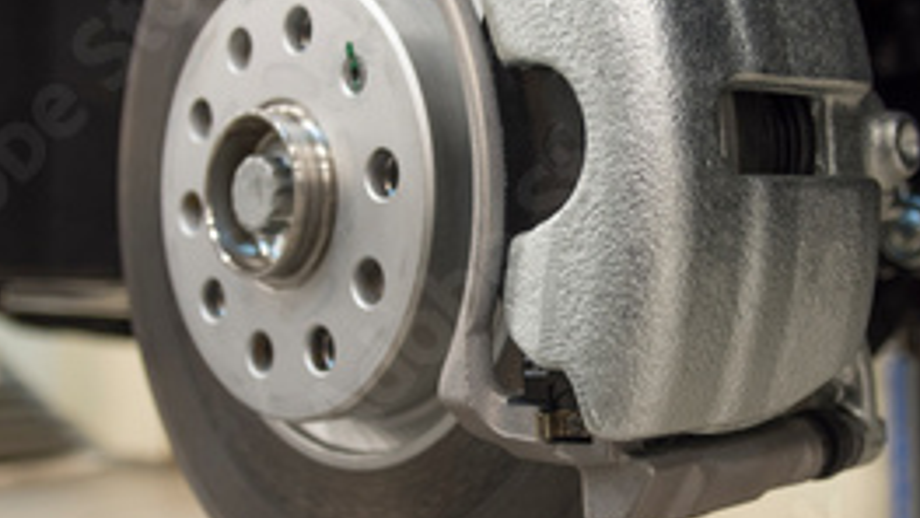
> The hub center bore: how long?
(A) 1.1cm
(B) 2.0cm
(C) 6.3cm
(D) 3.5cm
C
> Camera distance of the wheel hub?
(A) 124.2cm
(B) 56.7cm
B
